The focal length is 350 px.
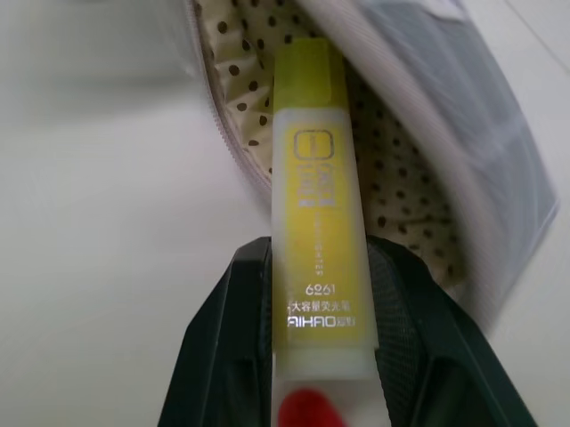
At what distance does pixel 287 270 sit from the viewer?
84 mm

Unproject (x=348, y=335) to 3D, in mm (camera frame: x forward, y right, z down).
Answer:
(78, 15, 27)

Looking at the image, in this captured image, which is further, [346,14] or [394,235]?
[394,235]

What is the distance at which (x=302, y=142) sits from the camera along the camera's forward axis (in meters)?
0.100

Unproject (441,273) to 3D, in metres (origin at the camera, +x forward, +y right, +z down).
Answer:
(0.099, 0.046, 0.017)

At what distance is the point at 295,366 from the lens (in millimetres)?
76

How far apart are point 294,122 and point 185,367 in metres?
0.073

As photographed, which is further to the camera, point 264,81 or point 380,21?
point 264,81

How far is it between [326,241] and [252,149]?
2.06 inches

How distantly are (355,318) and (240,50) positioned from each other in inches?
3.67

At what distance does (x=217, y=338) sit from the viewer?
0.061m

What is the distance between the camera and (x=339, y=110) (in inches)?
4.08

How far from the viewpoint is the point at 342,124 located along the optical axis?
0.335 ft

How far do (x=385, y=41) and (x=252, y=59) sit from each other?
0.058 metres

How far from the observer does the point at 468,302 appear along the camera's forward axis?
86 mm

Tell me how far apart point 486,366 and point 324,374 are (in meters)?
0.032

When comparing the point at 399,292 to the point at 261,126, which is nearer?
the point at 399,292

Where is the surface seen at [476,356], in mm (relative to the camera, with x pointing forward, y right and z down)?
(58, 33, 24)

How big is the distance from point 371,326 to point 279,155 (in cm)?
5.2

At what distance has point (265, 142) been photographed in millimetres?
122

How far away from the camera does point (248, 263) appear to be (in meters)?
0.077
